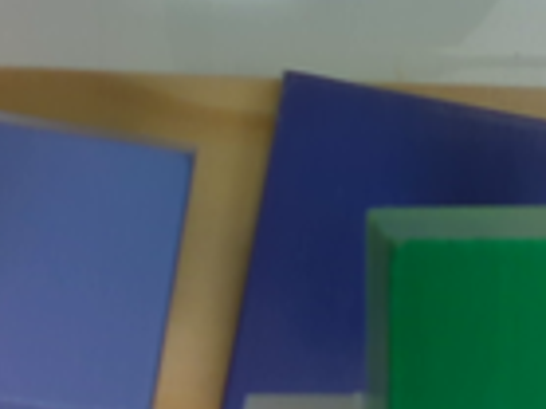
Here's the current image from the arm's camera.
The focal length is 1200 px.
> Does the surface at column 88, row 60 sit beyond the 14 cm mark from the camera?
Yes.
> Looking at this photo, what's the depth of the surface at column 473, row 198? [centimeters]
The surface at column 473, row 198 sits about 23.2 cm away.
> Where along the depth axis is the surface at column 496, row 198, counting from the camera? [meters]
Close to 0.232 m.
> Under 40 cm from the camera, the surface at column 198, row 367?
Yes.
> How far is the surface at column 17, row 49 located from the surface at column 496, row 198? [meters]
Straight line: 0.107 m.
